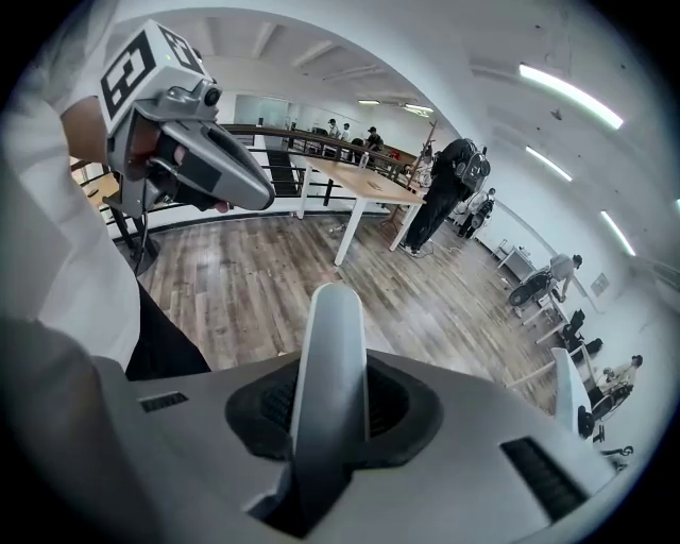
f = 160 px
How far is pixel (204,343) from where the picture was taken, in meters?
I'd say 0.768 meters.
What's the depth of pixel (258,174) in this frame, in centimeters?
Maybe 12.6 centimeters.
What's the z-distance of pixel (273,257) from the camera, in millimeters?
Somewhere near 1425 millimeters.
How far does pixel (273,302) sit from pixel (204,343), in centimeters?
roughly 53.9 centimeters
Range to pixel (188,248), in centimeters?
119.6 centimeters, roughly.
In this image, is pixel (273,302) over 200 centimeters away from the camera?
Nope.
